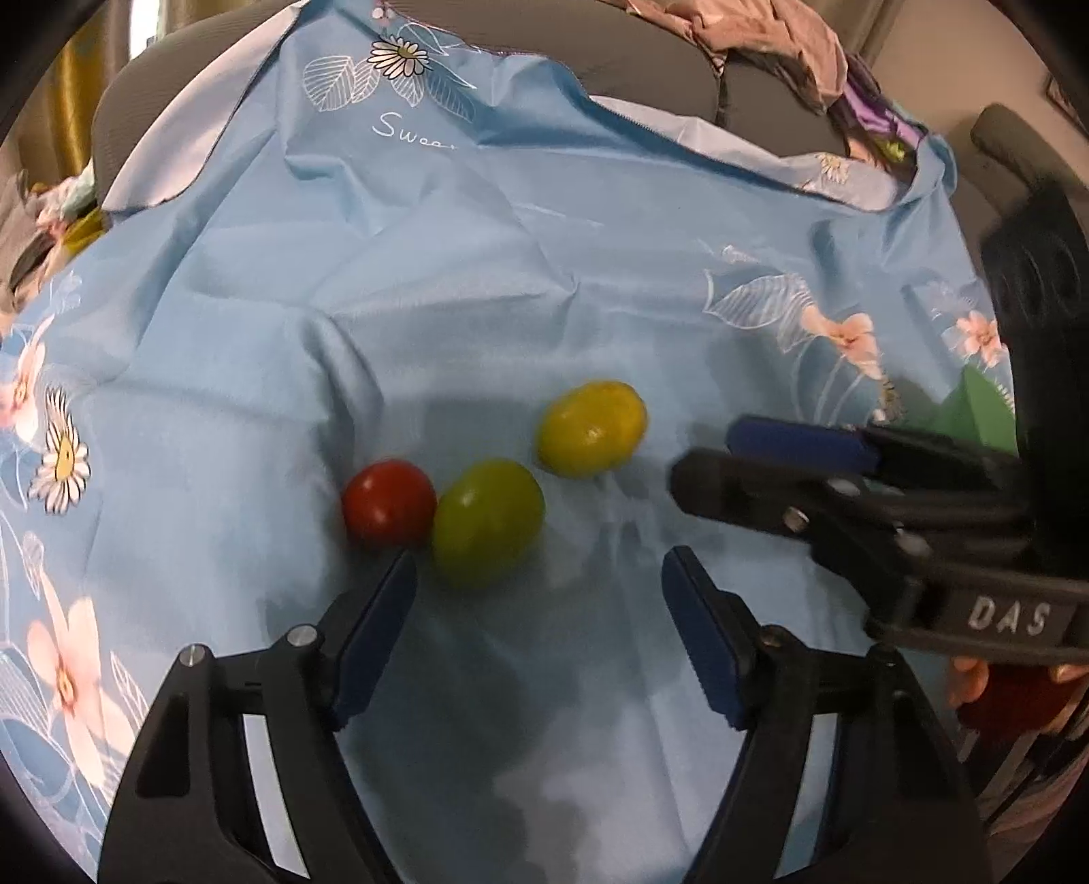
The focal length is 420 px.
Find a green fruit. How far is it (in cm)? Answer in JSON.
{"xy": [489, 517], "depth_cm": 12.1}
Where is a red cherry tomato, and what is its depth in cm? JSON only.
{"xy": [387, 504], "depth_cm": 11.9}
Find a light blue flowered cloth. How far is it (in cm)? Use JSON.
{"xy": [417, 237], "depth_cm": 18.2}
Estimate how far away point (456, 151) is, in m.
0.30
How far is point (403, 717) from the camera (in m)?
0.10
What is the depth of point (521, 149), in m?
0.33
